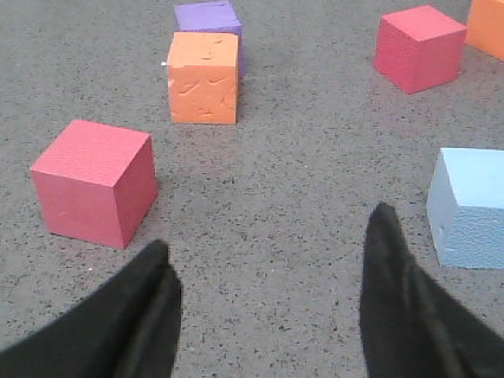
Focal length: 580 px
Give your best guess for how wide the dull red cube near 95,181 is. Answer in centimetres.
around 9.7cm
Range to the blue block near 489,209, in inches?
around 14.7in
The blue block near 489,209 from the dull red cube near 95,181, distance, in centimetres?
around 25.5cm
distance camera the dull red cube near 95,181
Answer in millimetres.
around 380mm
